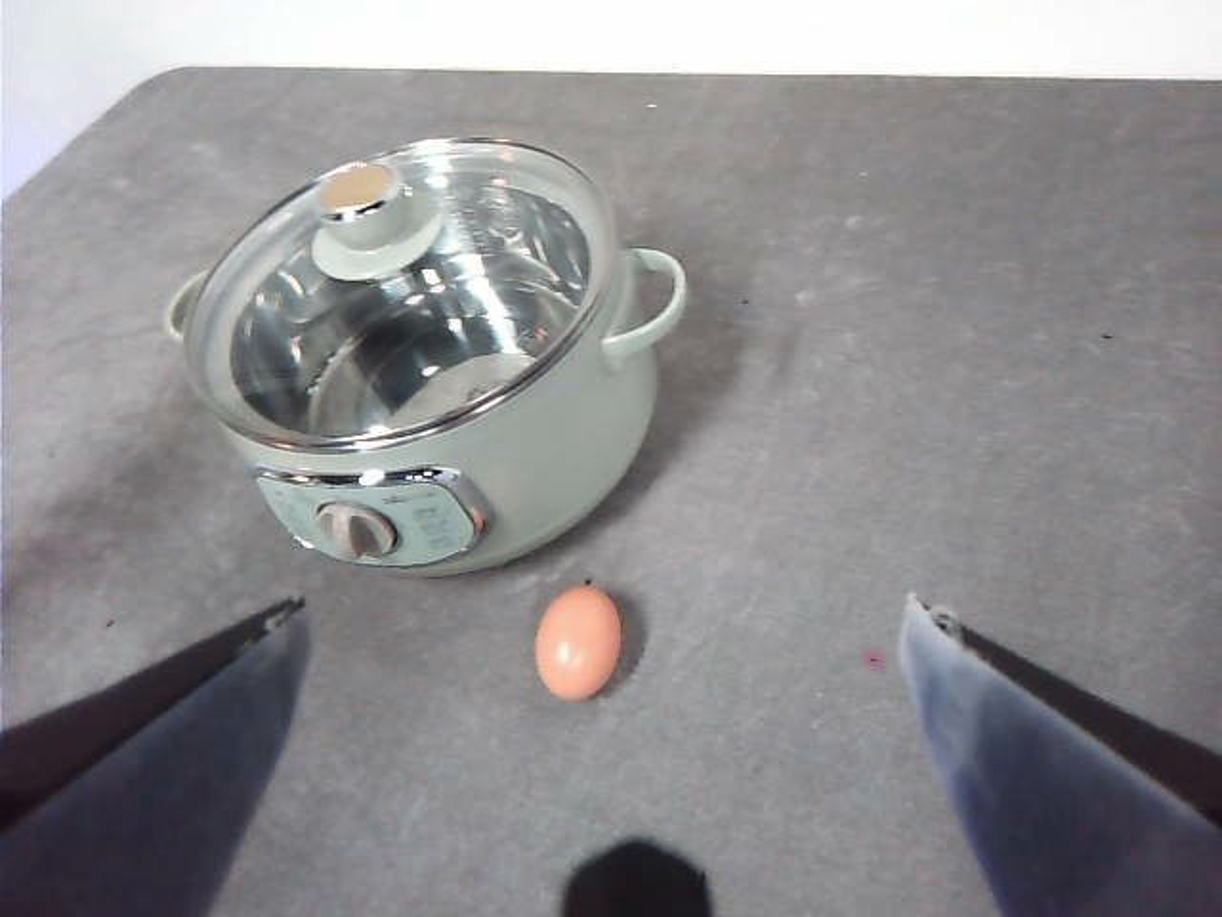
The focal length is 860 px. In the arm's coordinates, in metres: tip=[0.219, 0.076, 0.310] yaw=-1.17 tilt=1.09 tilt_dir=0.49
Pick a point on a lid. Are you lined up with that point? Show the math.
Lid: at (426, 276)
Where the gripper would land, going straight down: below the image
Error right in the image ≈ -0.149 m
Error up in the image ≈ 0.349 m
Image right, in the arm's axes = (cos(yaw), sin(yaw)) = (cos(-1.17), sin(-1.17)) = (0.390, -0.921)
Image up, in the arm's axes = (-sin(yaw), cos(yaw)) = (0.921, 0.390)
Move = error right × image right + error up × image up = -0.149 × (0.390, -0.921) + 0.349 × (0.921, 0.390) = (0.263, 0.273) m
Goal = tip + move = (0.219, 0.076) + (0.263, 0.273) = (0.482, 0.349) m
Distance to move = √(0.263² + 0.273²) = 0.379 m
Lined up (within 0.02 m)? 0.379 ≥ 0.02, so no
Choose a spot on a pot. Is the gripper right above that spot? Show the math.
Pot: at (417, 348)
Where the gripper would land, going straight down: below the image
Error right in the image ≈ -0.169 m
Error up in the image ≈ 0.340 m
Image right, in the arm's axes = (cos(yaw), sin(yaw)) = (cos(-1.17), sin(-1.17)) = (0.390, -0.921)
Image up, in the arm's axes = (-sin(yaw), cos(yaw)) = (0.921, 0.390)
Move = error right × image right + error up × image up = -0.169 × (0.390, -0.921) + 0.340 × (0.921, 0.390) = (0.247, 0.288) m
Goal = tip + move = (0.219, 0.076) + (0.247, 0.288) = (0.466, 0.364) m
Distance to move = √(0.247² + 0.288²) = 0.379 m
Lined up (within 0.02 m)? 0.379 ≥ 0.02, so no
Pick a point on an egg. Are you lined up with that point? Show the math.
Egg: at (579, 635)
Where the gripper would land, going straight down: below the image
Error right in the image ≈ -0.061 m
Error up in the image ≈ 0.142 m
Image right, in the arm's axes = (cos(yaw), sin(yaw)) = (cos(-1.17), sin(-1.17)) = (0.390, -0.921)
Image up, in the arm's axes = (-sin(yaw), cos(yaw)) = (0.921, 0.390)
Move = error right × image right + error up × image up = -0.061 × (0.390, -0.921) + 0.142 × (0.921, 0.390) = (0.107, 0.112) m
Goal = tip + move = (0.219, 0.076) + (0.107, 0.112) = (0.326, 0.188) m
Distance to move = √(0.107² + 0.112²) = 0.155 m
Lined up (within 0.02 m)? 0.155 ≥ 0.02, so no
